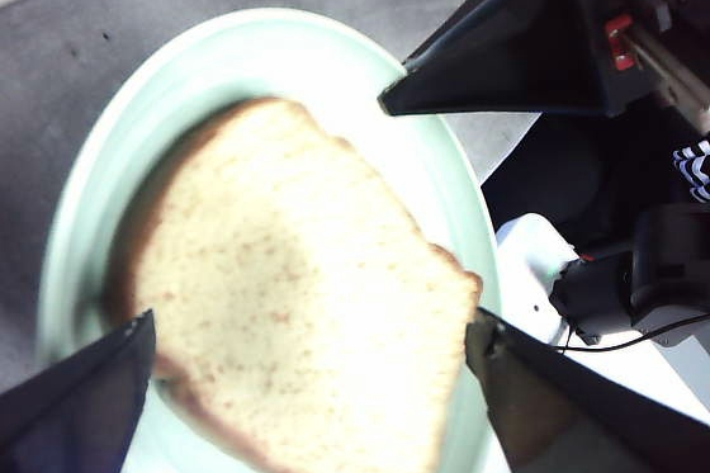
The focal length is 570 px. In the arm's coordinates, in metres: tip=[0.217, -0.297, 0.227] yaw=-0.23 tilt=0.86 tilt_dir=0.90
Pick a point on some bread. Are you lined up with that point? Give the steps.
Bread: pixel (292, 313)
Spot straight below the gripper: (262, 349)
Offset right in the image ≈ 0.007 m
Offset up in the image ≈ 0.010 m
Image right, in the arm's axes = (cos(yaw), sin(yaw)) = (cos(-0.23), sin(-0.23)) = (0.974, -0.228)
Image up, in the arm's axes = (-sin(yaw), cos(yaw)) = (0.228, 0.974)
Move = offset right × image right + offset up × image up = 0.007 × (0.974, -0.228) + 0.010 × (0.228, 0.974) = (0.009, 0.008) m
New position = tip + move = (0.217, -0.297) + (0.009, 0.008) = (0.226, -0.289) m
Distance to move = √(0.009² + 0.008²) = 0.012 m
Lined up (within 0.02 m)? 0.012 < 0.02, so yes
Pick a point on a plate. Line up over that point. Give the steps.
Plate: pixel (89, 199)
Spot straight below the gripper: (262, 349)
Offset right in the image ≈ -0.051 m
Offset up in the image ≈ 0.031 m
Image right, in the arm's axes = (cos(yaw), sin(yaw)) = (cos(-0.23), sin(-0.23)) = (0.974, -0.228)
Image up, in the arm's axes = (-sin(yaw), cos(yaw)) = (0.228, 0.974)
Move = offset right × image right + offset up × image up = -0.051 × (0.974, -0.228) + 0.031 × (0.228, 0.974) = (-0.043, 0.042) m
New position = tip + move = (0.217, -0.297) + (-0.043, 0.042) = (0.174, -0.255) m
Distance to move = √((-0.043)² + 0.042²) = 0.060 m
Lined up before moving (within 0.02 m)? 0.060 ≥ 0.02, so no
